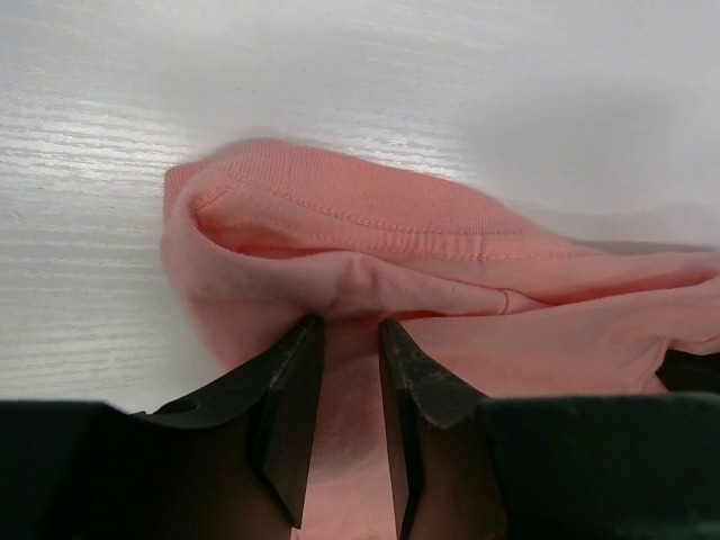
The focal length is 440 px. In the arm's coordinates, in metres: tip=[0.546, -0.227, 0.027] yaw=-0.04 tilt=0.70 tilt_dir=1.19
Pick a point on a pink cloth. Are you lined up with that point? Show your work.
Pink cloth: at (284, 231)
Spot straight below the gripper: (345, 324)
Offset right in the picture ≈ -0.019 m
Offset up in the picture ≈ 0.032 m
Picture right, in the arm's axes = (cos(yaw), sin(yaw)) = (cos(-0.04), sin(-0.04)) = (0.999, -0.040)
Picture up, in the arm's axes = (-sin(yaw), cos(yaw)) = (0.040, 0.999)
Move = offset right × picture right + offset up × picture up = -0.019 × (0.999, -0.040) + 0.032 × (0.040, 0.999) = (-0.018, 0.033) m
New position = tip + move = (0.546, -0.227) + (-0.018, 0.033) = (0.528, -0.194) m
Length of the move = √((-0.018)² + 0.033²) = 0.038 m
Lined up (within 0.02 m)? 0.038 ≥ 0.02, so no
